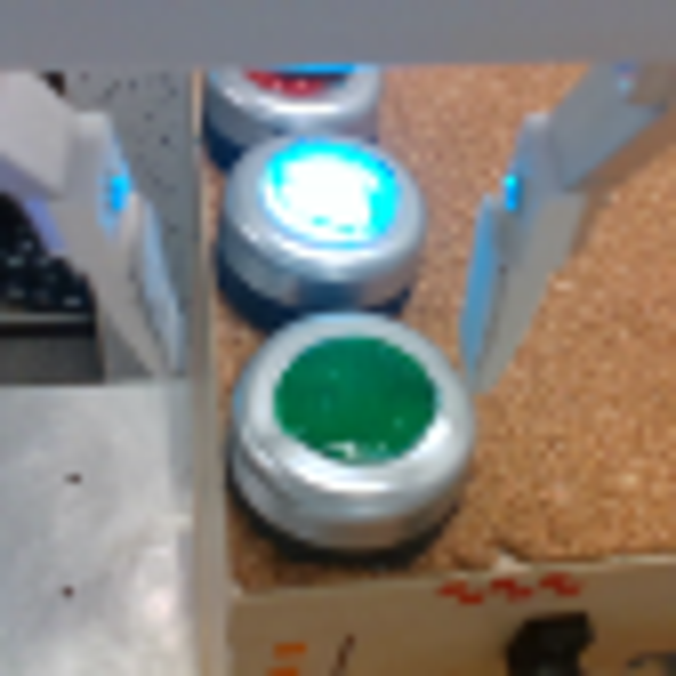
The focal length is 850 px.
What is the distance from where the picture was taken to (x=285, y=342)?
238mm

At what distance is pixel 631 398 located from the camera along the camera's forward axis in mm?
288

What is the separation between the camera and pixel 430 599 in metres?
0.254

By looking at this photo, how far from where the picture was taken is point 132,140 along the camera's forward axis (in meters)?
1.322

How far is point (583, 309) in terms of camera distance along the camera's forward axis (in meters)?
0.313

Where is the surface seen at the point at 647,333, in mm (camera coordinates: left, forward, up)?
(-109, 308, 2)

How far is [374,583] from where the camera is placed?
0.779 feet

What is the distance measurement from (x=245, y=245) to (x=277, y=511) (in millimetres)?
88

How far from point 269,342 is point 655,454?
5.17 inches

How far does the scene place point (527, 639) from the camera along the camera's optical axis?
0.292 meters

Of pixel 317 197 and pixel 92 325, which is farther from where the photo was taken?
pixel 92 325

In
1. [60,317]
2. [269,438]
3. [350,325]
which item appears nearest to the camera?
[269,438]

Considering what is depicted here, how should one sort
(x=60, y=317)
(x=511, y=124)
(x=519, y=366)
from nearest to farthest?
1. (x=519, y=366)
2. (x=511, y=124)
3. (x=60, y=317)

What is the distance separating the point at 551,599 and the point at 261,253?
0.142 metres

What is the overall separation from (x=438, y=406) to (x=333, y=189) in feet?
0.274

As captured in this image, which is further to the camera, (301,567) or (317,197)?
(317,197)

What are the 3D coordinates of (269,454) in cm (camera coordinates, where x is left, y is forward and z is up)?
(2.0, 21.9, -3.0)

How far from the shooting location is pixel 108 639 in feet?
2.176

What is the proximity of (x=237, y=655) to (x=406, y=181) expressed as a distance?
6.41 inches

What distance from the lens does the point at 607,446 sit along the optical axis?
27.4 centimetres

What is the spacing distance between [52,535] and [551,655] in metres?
0.531

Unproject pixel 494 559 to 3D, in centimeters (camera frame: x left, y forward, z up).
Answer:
(-4.3, 24.6, -6.4)

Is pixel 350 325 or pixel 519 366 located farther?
pixel 519 366
